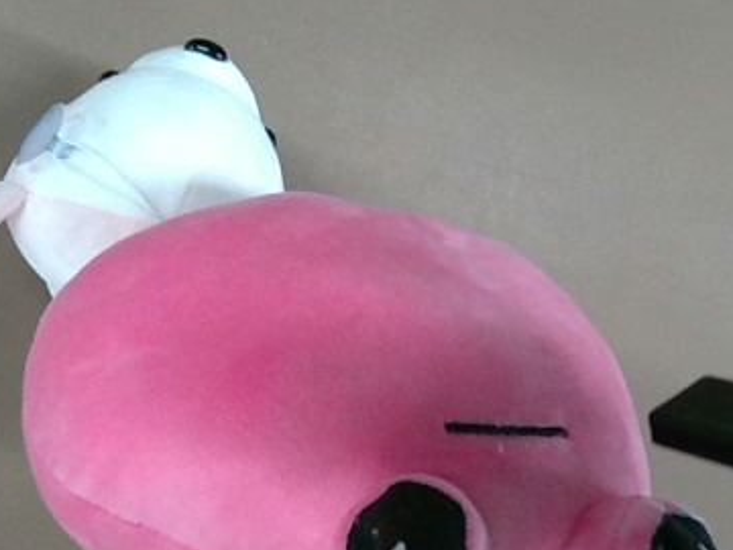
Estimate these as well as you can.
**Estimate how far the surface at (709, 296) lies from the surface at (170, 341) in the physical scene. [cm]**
Straight line: 49.5 centimetres.

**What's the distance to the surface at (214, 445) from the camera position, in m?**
Looks like 0.185 metres.

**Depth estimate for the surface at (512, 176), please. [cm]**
Estimated at 51.6 centimetres.

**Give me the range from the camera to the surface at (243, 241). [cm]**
It's 21.2 centimetres away.

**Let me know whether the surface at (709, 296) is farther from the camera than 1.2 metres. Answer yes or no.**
No.

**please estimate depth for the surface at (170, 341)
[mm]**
I'd say 199 millimetres.

